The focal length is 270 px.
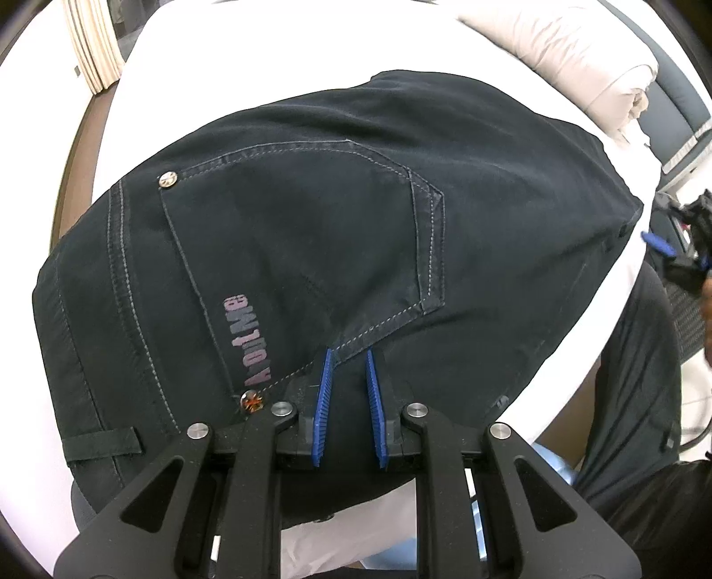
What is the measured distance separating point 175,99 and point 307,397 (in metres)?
0.377

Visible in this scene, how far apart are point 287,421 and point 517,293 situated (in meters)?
0.163

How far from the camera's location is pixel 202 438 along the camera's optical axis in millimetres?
65

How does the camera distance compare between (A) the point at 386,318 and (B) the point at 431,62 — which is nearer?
(A) the point at 386,318

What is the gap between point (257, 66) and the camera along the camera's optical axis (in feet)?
0.894

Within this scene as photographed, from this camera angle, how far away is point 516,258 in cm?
16.5

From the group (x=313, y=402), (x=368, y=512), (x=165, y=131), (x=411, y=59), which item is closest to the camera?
(x=313, y=402)

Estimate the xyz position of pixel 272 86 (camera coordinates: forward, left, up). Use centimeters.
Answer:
(25.4, 9.6, 24.5)

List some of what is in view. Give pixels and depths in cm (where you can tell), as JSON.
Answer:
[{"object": "bed", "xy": [249, 67], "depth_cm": 27.0}, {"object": "curtain", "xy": [96, 49]}, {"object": "folded duvet", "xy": [579, 58]}, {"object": "pants", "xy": [356, 250], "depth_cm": 15.5}]

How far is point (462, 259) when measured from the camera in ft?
0.533

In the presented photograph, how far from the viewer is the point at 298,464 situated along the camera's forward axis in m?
0.067

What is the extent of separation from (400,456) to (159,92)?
0.463m

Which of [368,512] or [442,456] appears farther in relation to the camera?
[368,512]

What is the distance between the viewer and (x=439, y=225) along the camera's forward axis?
16.5 centimetres

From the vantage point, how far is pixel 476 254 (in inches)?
6.45

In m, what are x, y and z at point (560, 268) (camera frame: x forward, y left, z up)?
(0.171, -0.164, 0.018)

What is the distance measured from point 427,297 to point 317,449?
108 millimetres

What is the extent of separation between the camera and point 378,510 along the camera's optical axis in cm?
13.5
